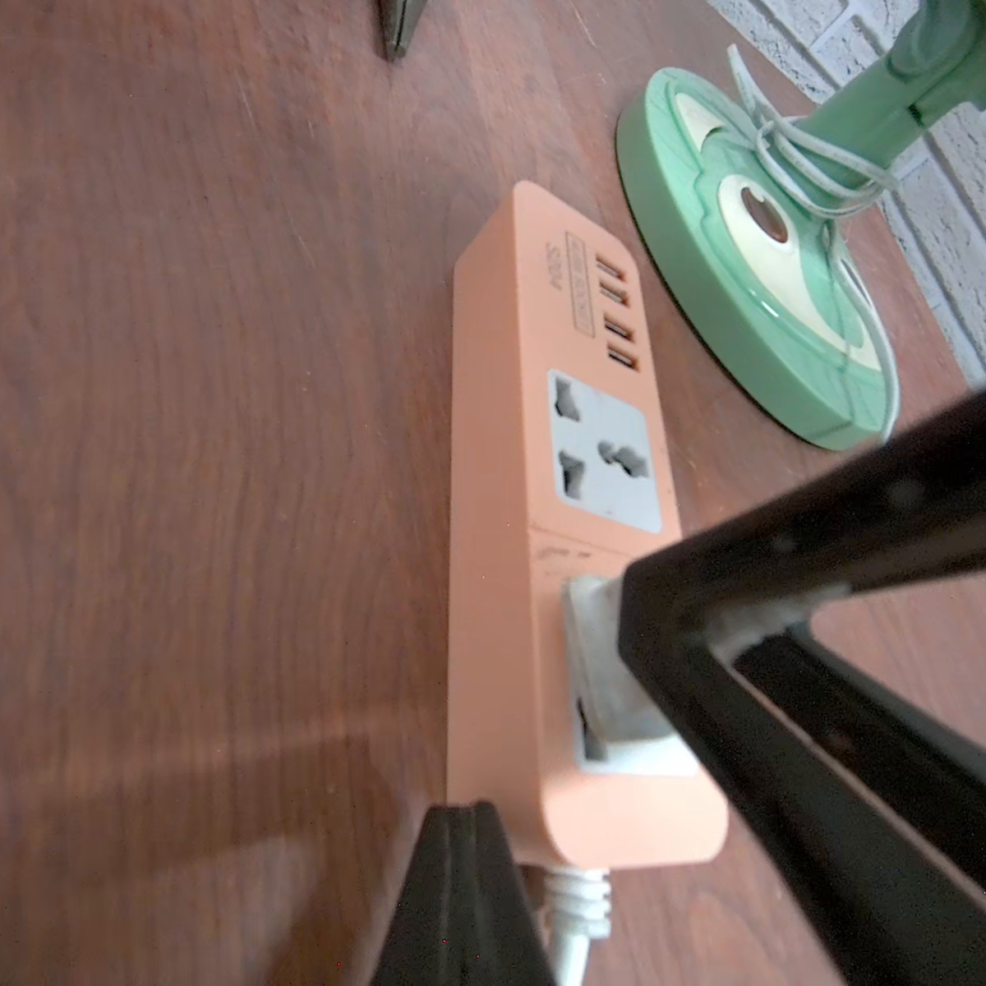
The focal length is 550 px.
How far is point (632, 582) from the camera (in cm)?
8.1
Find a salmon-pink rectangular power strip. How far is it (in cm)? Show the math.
Location: (560, 508)
Opposite edges: (491, 218), (599, 867)
Size in the image = √((599 − 491)² + (867 − 218)²) = 658 px
Physical size ≈ 14.0 cm
Depth = focal length × physical size / size in the image = 550 × 14.0 / 658 = 11.7 cm
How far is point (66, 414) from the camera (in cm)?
9.5
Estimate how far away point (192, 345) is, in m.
0.11
